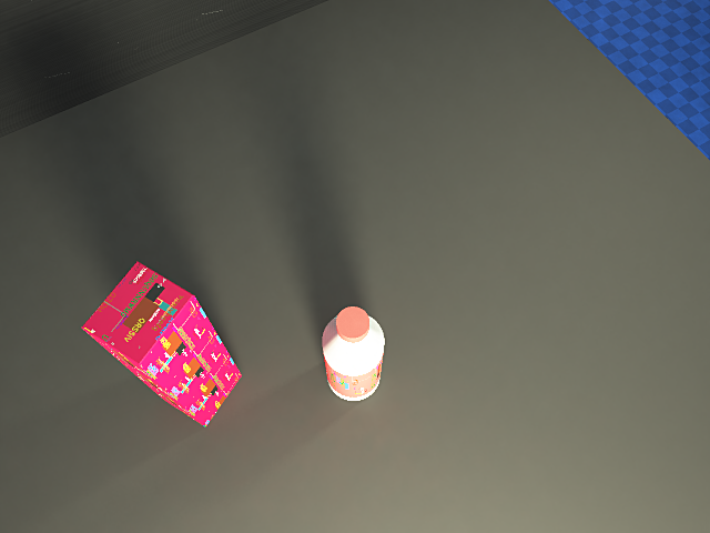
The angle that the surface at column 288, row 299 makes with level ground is 0°.
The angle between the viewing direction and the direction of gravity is 26°.
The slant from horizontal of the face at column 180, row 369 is 90°.
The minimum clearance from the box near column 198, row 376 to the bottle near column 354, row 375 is 9.6 centimeters.
